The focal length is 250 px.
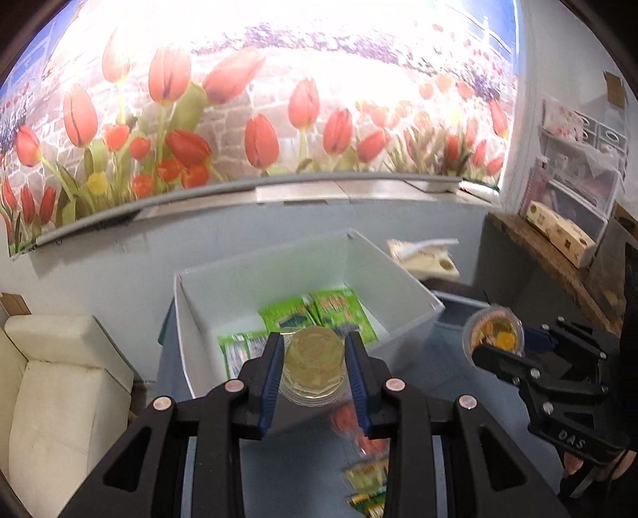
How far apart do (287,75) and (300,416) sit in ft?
1.65

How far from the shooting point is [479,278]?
788mm

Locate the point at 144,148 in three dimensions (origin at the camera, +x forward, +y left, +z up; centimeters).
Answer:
(30.8, 29.6, 22.3)

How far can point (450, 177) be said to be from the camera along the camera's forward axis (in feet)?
1.80

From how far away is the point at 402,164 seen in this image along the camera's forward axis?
1.608ft

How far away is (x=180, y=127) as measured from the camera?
0.31 metres

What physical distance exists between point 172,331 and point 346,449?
1.080ft

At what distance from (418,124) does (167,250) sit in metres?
0.62

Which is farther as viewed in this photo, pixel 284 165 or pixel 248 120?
pixel 284 165

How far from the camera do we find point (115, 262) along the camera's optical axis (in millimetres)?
448

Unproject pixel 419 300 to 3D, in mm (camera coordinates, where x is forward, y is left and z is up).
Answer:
(302, -138, -33)

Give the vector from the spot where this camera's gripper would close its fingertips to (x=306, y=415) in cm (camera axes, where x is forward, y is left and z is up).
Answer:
(12.9, 1.0, -13.2)

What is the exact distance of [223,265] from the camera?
0.32m

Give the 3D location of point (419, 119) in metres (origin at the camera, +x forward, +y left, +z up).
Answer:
(0.421, -0.228, 0.342)

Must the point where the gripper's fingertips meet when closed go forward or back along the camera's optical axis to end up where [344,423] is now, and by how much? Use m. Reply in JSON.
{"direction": "forward", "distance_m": 0.133}

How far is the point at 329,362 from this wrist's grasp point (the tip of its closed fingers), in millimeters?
15

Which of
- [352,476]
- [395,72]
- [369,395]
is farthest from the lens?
[395,72]

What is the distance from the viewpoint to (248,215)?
1.560 ft

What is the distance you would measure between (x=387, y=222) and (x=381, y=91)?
0.991 feet

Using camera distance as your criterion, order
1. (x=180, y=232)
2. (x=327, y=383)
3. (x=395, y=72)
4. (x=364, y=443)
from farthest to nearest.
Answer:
(x=180, y=232) → (x=395, y=72) → (x=364, y=443) → (x=327, y=383)

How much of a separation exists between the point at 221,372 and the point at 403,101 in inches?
23.02

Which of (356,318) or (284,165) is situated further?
(284,165)

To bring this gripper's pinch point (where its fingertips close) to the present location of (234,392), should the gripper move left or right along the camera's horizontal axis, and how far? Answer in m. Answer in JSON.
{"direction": "left", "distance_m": 0.028}

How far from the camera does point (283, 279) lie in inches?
15.37

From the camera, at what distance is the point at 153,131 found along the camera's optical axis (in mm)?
297

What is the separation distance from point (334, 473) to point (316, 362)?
0.20 m

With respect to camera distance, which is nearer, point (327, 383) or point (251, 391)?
point (251, 391)
